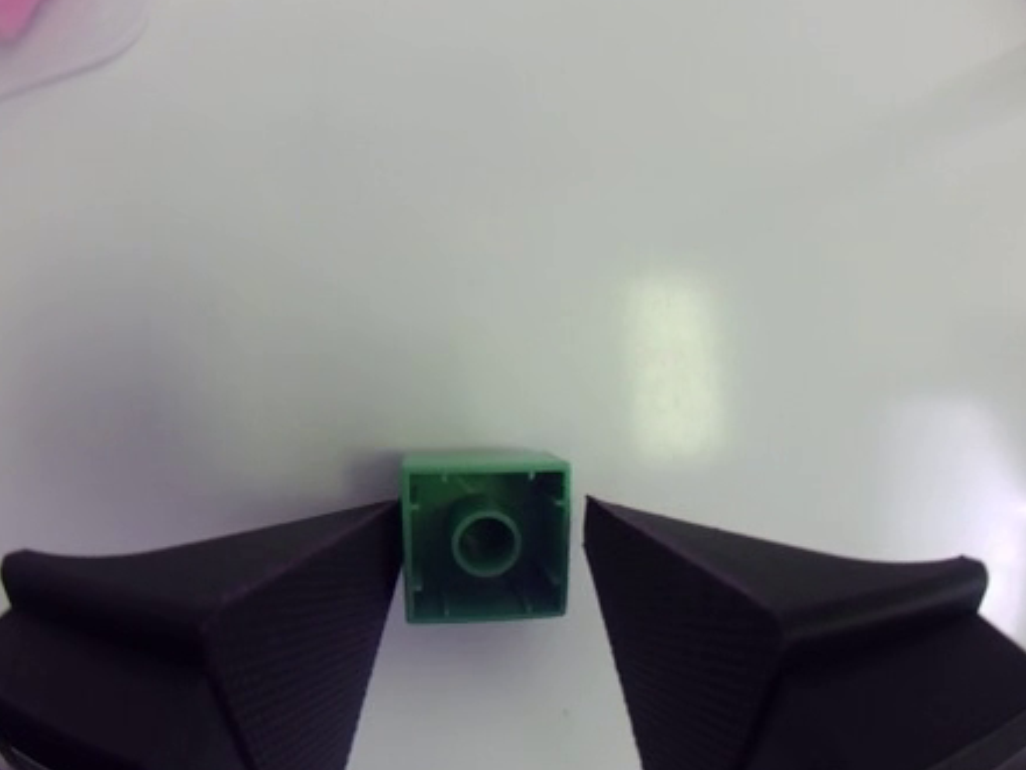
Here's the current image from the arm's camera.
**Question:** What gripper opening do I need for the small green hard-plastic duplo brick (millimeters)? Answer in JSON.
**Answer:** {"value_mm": 33}

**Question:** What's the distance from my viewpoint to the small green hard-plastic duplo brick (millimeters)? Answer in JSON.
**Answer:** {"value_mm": 103}

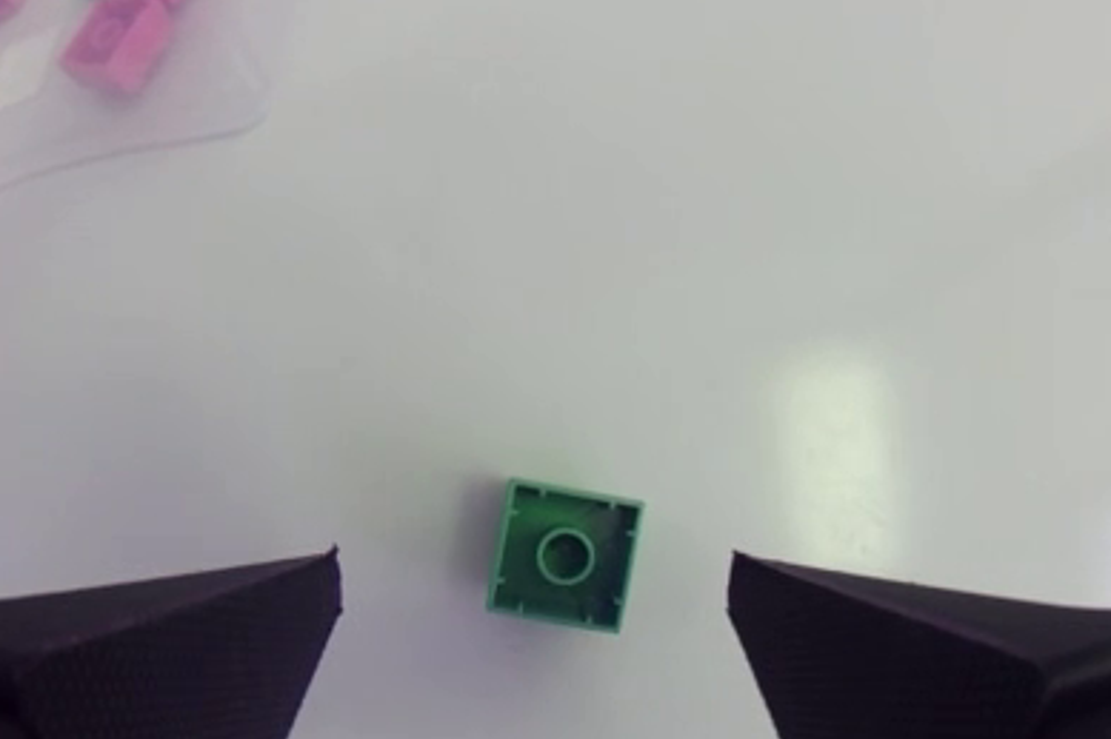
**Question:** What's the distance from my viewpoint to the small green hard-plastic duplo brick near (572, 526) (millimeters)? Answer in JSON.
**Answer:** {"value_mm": 151}

